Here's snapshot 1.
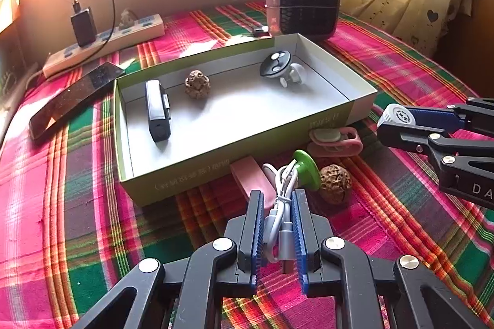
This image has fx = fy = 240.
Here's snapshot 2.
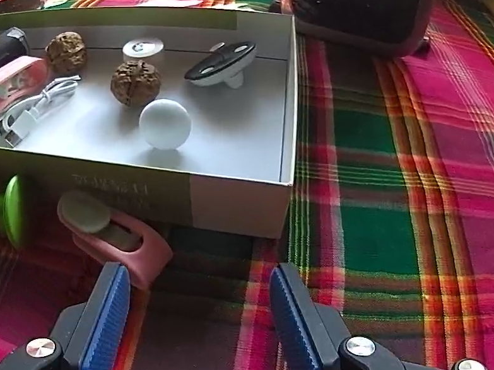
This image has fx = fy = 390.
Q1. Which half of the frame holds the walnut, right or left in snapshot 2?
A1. left

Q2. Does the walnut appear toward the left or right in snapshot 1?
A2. right

